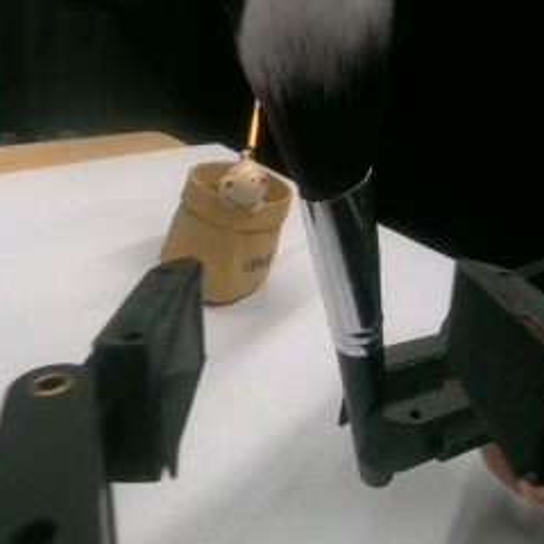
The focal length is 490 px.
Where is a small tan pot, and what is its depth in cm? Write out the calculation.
Position in the image: (223, 234)
Edges: (176, 215), (276, 251)
Size in pixels = sqrt((276 - 176)^2 + (251 - 215)^2) = 106 px
Physical size: about 7.3 cm
Depth = focal length * physical size / size in pixels = 490 * 7.3 / 106 = 33.7 cm
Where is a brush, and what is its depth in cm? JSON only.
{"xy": [313, 41], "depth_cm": 6.8}
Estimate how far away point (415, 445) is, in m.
0.134
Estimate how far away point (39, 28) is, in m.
1.571
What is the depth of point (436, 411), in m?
0.134
